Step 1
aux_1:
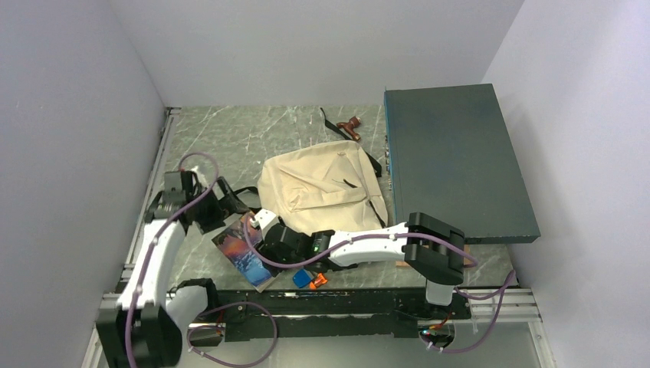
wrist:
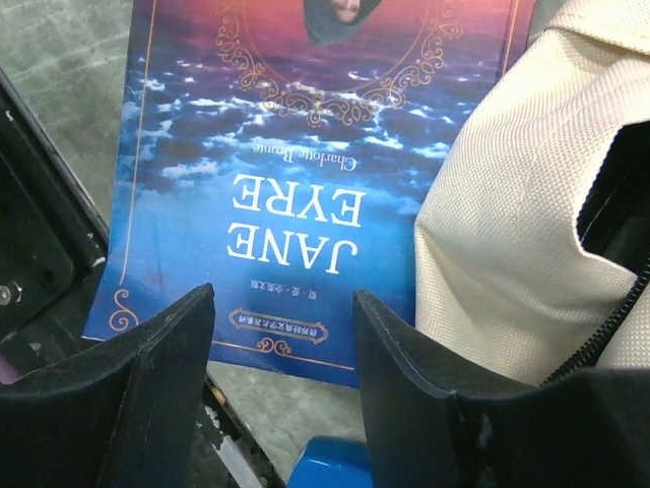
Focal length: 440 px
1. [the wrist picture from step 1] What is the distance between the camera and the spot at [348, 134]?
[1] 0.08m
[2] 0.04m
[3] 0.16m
[3] 0.16m
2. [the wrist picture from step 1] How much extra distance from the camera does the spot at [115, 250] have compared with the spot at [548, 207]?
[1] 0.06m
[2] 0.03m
[1] 0.06m
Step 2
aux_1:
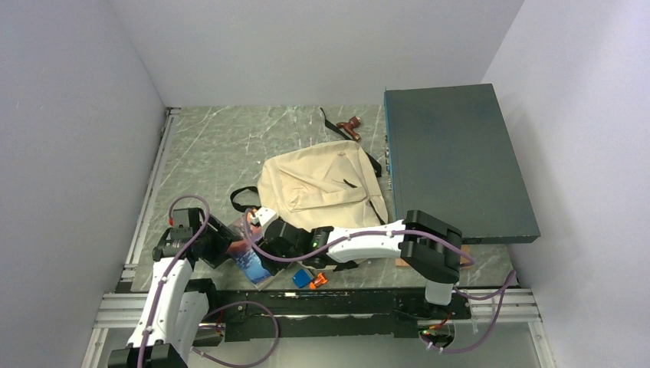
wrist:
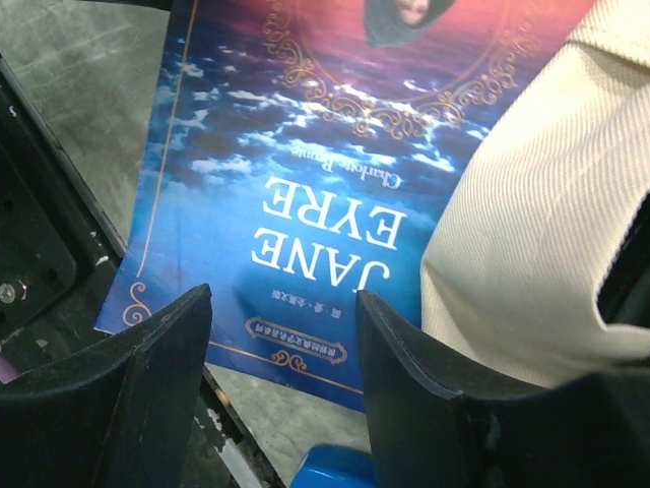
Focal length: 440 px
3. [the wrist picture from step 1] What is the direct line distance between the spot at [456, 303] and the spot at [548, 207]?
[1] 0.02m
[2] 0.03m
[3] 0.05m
[3] 0.05m
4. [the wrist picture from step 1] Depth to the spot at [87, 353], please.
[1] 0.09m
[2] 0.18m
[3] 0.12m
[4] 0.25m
[1] 0.09m
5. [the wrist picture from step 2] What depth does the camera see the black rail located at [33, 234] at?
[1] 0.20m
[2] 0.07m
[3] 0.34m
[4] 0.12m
[1] 0.20m
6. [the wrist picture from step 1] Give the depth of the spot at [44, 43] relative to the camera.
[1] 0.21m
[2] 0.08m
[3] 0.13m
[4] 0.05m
[1] 0.21m
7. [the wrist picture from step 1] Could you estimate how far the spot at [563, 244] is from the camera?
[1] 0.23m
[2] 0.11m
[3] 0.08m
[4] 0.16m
[2] 0.11m
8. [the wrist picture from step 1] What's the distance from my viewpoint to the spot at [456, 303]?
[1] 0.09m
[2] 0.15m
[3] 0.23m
[2] 0.15m
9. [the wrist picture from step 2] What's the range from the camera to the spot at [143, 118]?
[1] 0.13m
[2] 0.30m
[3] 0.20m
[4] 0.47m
[3] 0.20m
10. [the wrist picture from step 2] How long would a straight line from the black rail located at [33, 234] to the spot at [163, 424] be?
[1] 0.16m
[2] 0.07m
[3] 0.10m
[1] 0.16m
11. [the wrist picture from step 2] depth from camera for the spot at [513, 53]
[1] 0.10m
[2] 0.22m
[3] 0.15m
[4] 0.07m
[3] 0.15m
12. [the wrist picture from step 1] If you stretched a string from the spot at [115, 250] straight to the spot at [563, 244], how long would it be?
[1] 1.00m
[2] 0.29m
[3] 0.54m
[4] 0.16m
[4] 0.16m
